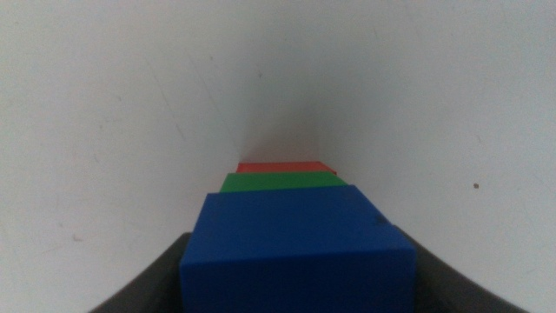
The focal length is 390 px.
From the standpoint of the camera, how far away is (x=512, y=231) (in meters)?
0.246

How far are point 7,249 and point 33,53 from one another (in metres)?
0.120

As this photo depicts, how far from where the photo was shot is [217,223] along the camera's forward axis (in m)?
0.119

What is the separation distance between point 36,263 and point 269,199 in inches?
7.23

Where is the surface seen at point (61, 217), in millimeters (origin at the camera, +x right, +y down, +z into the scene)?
(-134, 36, 240)

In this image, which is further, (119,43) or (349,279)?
(119,43)

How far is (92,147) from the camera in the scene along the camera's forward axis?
0.235 m

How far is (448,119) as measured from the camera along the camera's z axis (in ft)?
0.781

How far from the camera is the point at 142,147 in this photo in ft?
0.773

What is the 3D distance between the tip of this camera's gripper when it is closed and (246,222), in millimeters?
18

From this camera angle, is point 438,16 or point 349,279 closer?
point 349,279

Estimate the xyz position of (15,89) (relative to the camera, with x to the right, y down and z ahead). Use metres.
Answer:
(-0.156, -0.041, 0.230)

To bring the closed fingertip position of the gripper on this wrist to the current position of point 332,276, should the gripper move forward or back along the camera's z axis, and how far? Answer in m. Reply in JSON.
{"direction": "back", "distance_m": 0.018}

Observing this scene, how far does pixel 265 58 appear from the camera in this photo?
23.1 centimetres

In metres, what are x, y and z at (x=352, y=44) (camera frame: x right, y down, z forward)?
(0.041, -0.067, 0.232)

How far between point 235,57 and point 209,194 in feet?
0.353

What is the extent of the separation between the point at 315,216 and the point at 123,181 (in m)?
0.155

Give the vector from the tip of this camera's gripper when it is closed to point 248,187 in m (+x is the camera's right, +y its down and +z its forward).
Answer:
(-0.021, -0.014, 0.079)

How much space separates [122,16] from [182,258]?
182mm

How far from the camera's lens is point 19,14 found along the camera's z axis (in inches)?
8.89

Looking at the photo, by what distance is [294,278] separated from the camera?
0.099m

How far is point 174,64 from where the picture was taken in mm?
231

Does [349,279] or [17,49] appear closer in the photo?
[349,279]

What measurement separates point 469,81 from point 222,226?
0.615ft

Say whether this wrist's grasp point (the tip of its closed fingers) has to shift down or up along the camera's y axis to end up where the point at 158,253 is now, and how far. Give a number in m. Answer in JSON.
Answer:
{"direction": "down", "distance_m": 0.030}
